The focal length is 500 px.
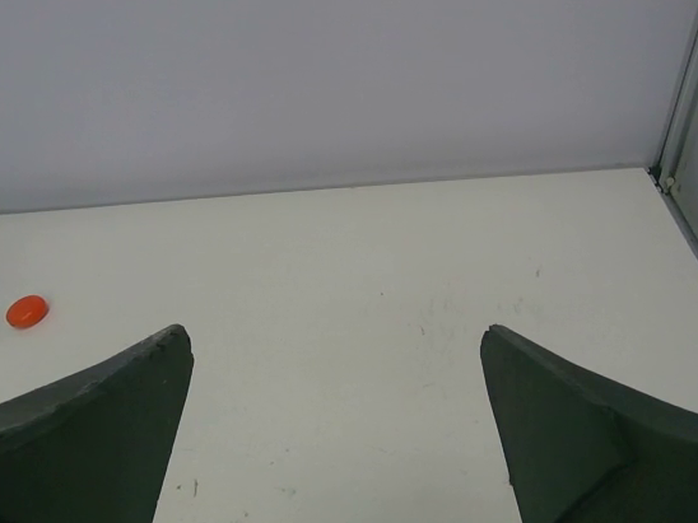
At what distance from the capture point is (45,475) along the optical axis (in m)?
0.074

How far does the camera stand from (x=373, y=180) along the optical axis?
771mm

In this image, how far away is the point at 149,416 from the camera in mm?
115

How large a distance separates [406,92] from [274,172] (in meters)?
0.241

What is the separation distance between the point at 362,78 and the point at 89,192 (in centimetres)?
52.5

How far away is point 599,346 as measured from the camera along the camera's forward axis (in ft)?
1.536

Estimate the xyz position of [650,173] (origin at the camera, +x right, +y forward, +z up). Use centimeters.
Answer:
(41.4, 68.5, 12.1)

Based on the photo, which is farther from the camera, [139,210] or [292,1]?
[139,210]

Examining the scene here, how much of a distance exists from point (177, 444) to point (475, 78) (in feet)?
1.837

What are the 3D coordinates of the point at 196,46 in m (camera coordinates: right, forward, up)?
(-0.205, 0.669, 0.289)

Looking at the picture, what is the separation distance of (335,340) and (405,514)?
196mm

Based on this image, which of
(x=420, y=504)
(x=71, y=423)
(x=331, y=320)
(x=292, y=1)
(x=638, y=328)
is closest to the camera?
(x=71, y=423)

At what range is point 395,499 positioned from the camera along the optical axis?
39.1 centimetres

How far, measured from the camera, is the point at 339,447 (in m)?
0.434

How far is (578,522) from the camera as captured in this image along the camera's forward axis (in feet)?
0.293

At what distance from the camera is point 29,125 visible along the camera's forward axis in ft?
2.578

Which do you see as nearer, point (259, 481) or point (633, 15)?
point (259, 481)

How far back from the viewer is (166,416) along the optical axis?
125 millimetres

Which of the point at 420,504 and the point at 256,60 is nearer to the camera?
the point at 420,504

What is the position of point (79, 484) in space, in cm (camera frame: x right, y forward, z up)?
(-4.7, 8.4, -3.9)

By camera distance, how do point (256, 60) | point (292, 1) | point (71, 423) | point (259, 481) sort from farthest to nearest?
point (256, 60), point (292, 1), point (259, 481), point (71, 423)

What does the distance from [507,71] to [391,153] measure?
0.190m

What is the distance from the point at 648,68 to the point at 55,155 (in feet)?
2.902
